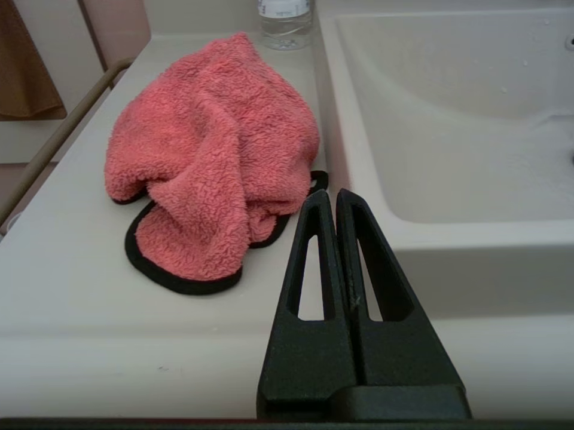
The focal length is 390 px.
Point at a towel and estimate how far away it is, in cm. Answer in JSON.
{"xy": [214, 141], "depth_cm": 21.1}
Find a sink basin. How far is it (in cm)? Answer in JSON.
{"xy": [458, 79], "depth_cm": 45.3}
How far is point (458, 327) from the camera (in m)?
0.20
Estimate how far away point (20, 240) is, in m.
0.25
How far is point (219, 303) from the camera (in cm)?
21.1
